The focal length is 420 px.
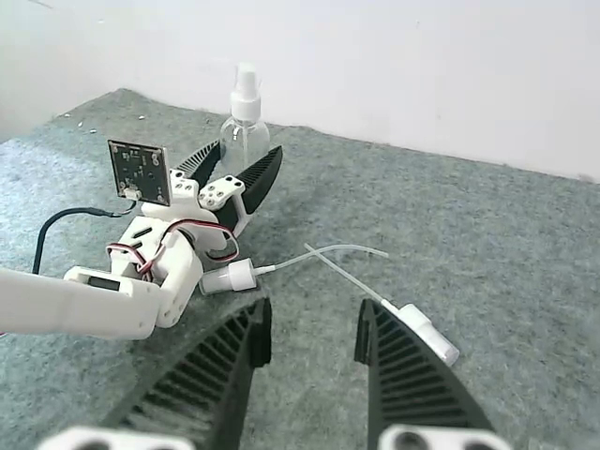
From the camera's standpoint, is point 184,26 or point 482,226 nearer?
point 482,226

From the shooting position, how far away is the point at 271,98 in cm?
48.6

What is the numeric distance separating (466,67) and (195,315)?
30.4 cm

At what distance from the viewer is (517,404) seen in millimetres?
228

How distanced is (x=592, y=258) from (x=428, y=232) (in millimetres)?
108

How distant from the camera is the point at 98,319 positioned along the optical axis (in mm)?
236

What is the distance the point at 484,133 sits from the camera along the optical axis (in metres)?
0.392

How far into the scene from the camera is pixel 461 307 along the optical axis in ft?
0.905

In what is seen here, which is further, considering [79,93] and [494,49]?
[79,93]

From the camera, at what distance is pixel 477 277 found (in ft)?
0.953

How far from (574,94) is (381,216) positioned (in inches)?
7.00

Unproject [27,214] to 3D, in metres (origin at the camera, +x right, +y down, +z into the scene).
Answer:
(-0.262, -0.009, 0.416)

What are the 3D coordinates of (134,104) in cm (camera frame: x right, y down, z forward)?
(-21.7, -16.1, 57.4)

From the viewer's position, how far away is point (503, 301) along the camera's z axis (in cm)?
27.4

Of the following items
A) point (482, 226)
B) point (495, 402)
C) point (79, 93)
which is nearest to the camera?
point (495, 402)

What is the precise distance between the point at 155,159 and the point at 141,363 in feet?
0.440

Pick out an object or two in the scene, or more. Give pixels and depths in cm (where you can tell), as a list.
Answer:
- counter (525, 245): 30.6 cm
- upright bottle (246, 127)

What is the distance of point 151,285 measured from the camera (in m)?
0.271
